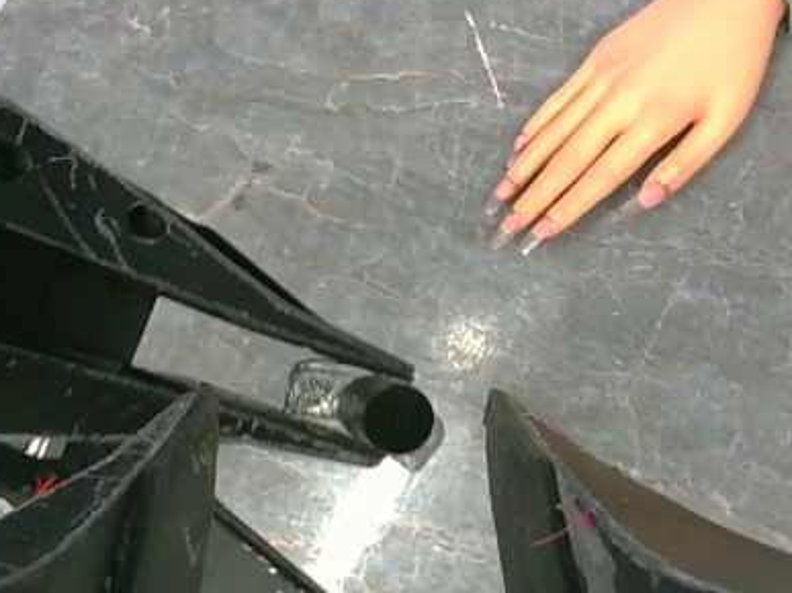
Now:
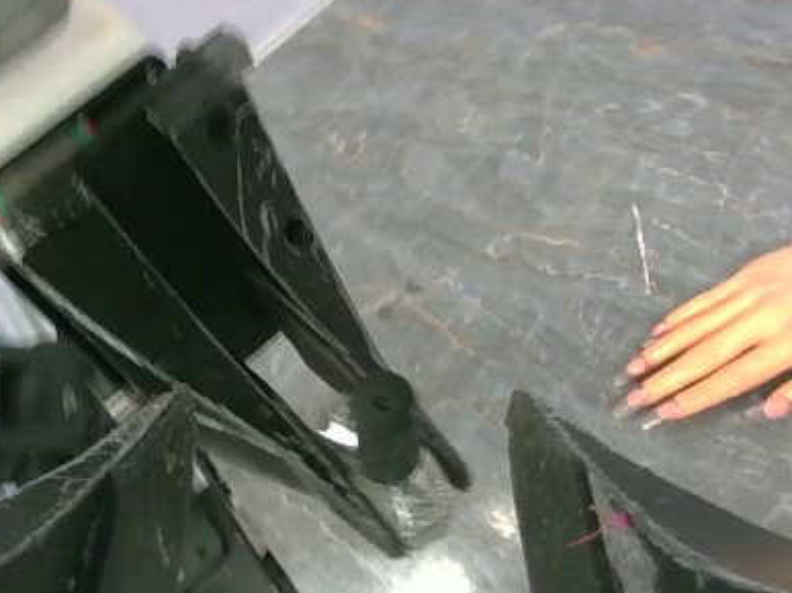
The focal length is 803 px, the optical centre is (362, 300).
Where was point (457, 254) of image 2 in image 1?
[297, 118]
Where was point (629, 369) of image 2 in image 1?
[498, 193]
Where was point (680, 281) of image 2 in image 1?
[531, 83]
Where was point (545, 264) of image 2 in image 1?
[390, 104]
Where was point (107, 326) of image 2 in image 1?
moved
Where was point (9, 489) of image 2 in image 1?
out of view
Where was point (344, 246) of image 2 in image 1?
[180, 141]
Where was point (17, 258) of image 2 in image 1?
moved
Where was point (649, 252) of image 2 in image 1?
[493, 60]
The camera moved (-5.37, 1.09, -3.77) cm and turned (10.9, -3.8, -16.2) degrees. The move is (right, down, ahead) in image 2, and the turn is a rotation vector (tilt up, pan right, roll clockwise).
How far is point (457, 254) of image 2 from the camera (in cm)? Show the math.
Match in image 1: (297, 118)
Lens distortion: small
Without the rotation = (297, 118) rotated by (-10.9, 3.8, 16.2) degrees = (382, 269)
Shift in x = 382 - 457 = -75 px
Pixels from centre = 382 - 362 = 20 px
Depth = (focal length × move right - pixels from centre × move ahead) / shift = (803 × (-5.37) - 20 × (-3.77)) / (-75) = (-4312.11 - (-75.4)) / (-75) = -4236.71 / (-75) = 56.5 cm
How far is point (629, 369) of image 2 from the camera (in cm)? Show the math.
Match in image 1: (498, 193)
Lens distortion: small
Without the rotation = (498, 193) rotated by (-10.9, 3.8, 16.2) degrees = (556, 394)
Shift in x = 556 - 629 = -73 px
Pixels from centre = 556 - 362 = 194 px
Depth = (focal length × move right - pixels from centre × move ahead) / shift = (803 × (-5.37) - 194 × (-3.77)) / (-73) = (-4312.11 - (-731.38)) / (-73) = -3580.73 / (-73) = 49.1 cm
